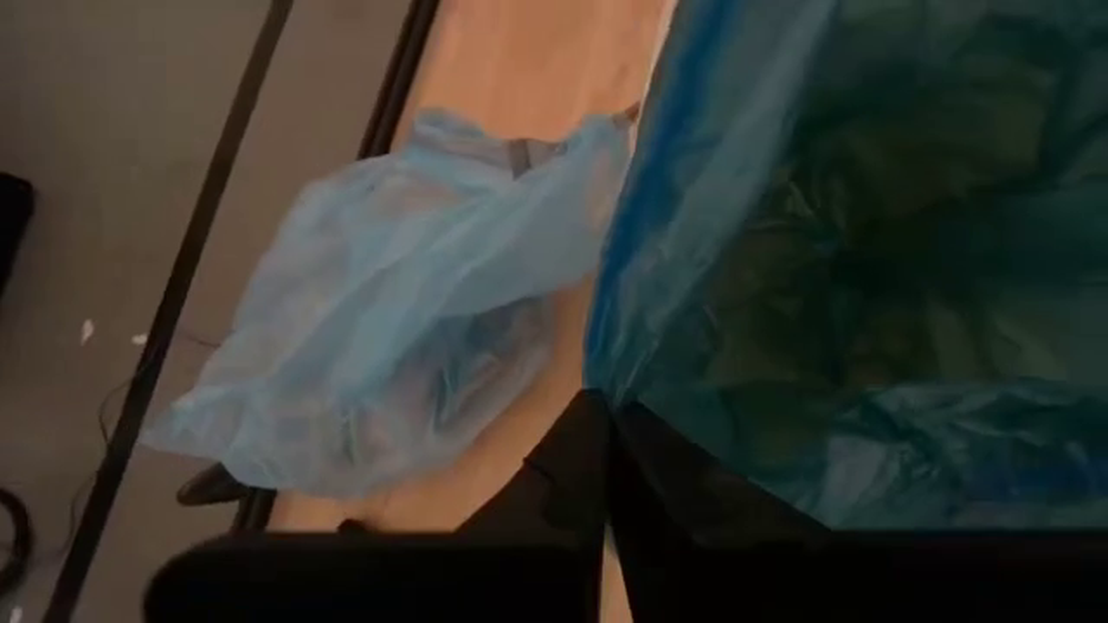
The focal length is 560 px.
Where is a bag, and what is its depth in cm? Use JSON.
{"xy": [383, 348], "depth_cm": 38.0}
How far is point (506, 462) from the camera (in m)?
0.471
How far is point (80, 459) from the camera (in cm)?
151.7
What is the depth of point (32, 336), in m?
1.619
